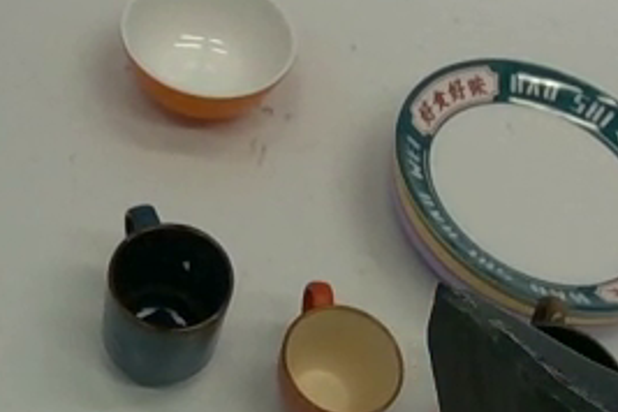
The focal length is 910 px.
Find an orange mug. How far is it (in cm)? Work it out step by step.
Location: (339, 355)
Opposite edges: (282, 342), (397, 391)
Apparent size = √((397 - 282)² + (391 - 342)²) = 125 px
Actual size ≈ 6.4 cm
Distance = focal length × actual size / apparent size = 910 × 6.4 / 125 = 46.6 cm
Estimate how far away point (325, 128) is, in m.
0.628
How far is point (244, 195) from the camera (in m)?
0.584
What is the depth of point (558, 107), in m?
0.619
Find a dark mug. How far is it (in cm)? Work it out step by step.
Location: (170, 290)
Opposite edges: (137, 380), (187, 228)
Apparent size = √((187 - 137)² + (380 - 228)²) = 160 px
Actual size ≈ 8.5 cm
Distance = focal length × actual size / apparent size = 910 × 8.5 / 160 = 48.3 cm
